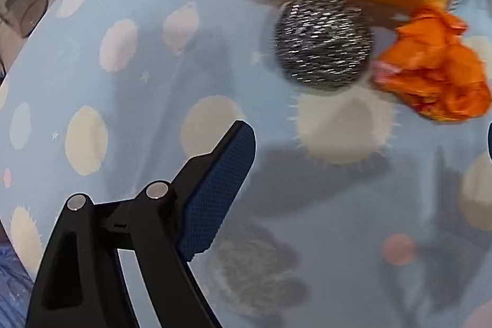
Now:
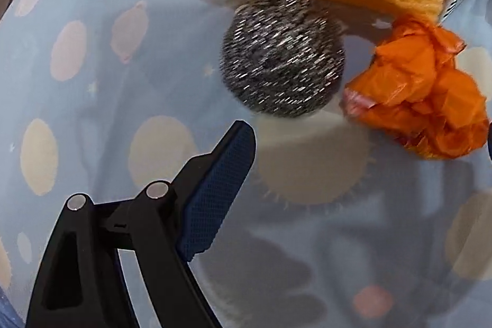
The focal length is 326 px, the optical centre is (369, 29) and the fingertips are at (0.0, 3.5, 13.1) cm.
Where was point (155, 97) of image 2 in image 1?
[207, 80]
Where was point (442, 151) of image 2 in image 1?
[454, 113]
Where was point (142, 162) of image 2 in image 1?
[194, 136]
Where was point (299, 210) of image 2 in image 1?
[335, 169]
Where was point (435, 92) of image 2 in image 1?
[446, 61]
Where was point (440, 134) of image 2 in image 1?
[452, 99]
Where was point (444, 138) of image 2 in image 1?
[455, 102]
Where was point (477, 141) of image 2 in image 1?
[483, 106]
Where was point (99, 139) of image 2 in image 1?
[151, 120]
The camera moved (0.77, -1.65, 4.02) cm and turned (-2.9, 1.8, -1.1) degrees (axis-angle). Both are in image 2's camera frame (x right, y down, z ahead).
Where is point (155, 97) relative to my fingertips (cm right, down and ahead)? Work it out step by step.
In image 1: (207, 80)
Lens distortion: too large to triangulate
Depth: about 15.5 cm
Right of the camera: about -12.2 cm
Down from the camera: about 3.9 cm
From the fingertips = (right, down, depth) - fingertips = (-12.2, 3.9, 15.5) - (0.0, 3.5, 13.1) = (-12.2, 0.4, 2.4) cm
Is that point where the fingertips would close? no
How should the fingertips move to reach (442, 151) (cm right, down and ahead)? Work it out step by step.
In image 1: (454, 113)
Lens distortion: too large to triangulate
Depth: about 13.8 cm
Right of the camera: about 3.3 cm
Down from the camera: about 5.5 cm
From the fingertips = (right, down, depth) - fingertips = (3.3, 5.5, 13.8) - (0.0, 3.5, 13.1) = (3.3, 2.0, 0.7) cm
Is that point where the fingertips would close? no
